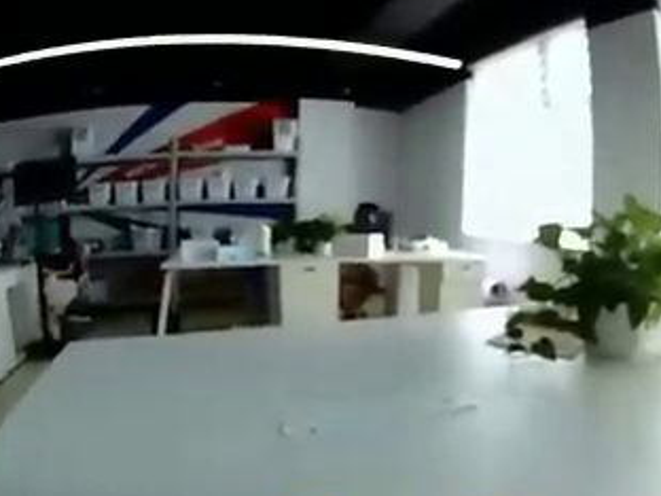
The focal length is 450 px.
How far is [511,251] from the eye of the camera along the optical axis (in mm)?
3998

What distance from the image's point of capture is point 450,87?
5236 millimetres

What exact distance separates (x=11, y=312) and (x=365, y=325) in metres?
3.794

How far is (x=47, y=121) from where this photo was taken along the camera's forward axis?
513.1cm

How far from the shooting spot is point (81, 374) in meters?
0.751

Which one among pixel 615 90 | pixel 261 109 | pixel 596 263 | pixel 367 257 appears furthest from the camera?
pixel 261 109

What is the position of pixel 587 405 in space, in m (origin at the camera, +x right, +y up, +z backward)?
(0.407, -0.242, -0.591)

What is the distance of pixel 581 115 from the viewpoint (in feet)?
10.296

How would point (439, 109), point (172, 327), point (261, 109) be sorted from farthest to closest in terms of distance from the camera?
point (261, 109), point (439, 109), point (172, 327)

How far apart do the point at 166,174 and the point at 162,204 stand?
1.313 ft

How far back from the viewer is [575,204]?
3199 mm

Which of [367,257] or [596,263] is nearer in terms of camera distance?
[596,263]

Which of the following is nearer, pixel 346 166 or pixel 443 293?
pixel 443 293

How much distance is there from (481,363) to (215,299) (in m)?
4.365

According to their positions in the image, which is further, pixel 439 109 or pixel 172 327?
pixel 439 109

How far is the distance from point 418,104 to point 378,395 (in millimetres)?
5941

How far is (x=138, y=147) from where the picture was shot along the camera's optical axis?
221.45 inches

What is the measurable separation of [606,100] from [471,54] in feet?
7.499

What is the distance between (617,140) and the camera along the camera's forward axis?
2571 millimetres

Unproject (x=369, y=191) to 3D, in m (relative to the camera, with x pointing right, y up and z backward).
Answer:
(0.562, 0.827, -6.517)

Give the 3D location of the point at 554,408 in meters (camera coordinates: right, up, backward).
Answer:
(0.344, -0.241, -0.596)

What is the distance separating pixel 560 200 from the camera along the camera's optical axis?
338.8 centimetres

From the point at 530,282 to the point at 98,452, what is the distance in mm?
876
